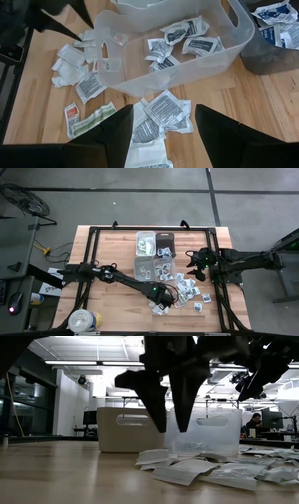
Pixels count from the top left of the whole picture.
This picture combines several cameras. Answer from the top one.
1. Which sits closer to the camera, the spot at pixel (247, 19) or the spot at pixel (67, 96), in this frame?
the spot at pixel (247, 19)
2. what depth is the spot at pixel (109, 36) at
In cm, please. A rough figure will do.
27 centimeters
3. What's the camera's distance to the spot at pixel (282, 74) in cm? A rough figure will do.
21 centimeters
